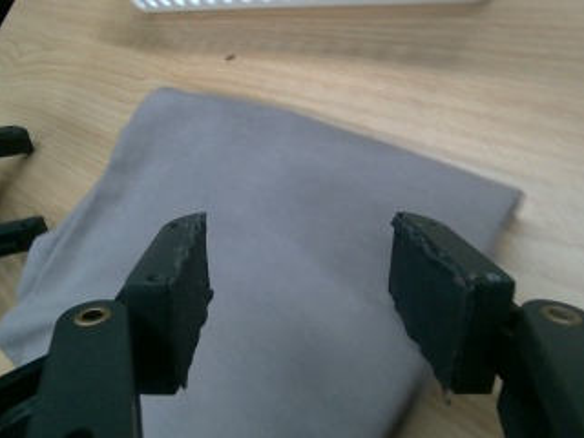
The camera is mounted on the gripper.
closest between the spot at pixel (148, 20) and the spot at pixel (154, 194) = the spot at pixel (154, 194)
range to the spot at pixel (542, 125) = 14 centimeters
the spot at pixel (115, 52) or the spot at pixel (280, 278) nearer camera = the spot at pixel (280, 278)
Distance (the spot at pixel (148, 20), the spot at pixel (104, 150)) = 10 centimeters
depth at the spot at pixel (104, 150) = 27 centimeters
